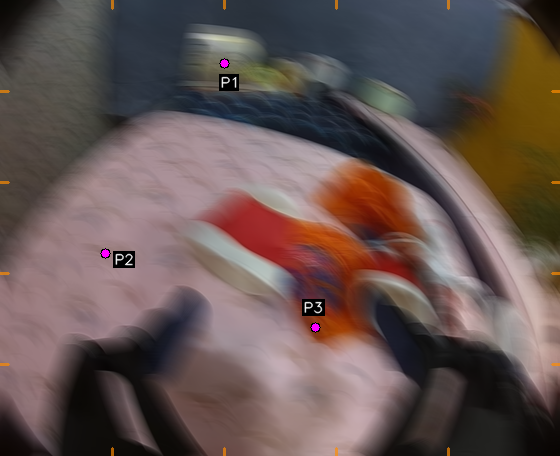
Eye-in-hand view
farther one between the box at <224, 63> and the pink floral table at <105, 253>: The box
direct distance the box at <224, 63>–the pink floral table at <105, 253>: 73.1 cm
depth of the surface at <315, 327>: 15.0 cm
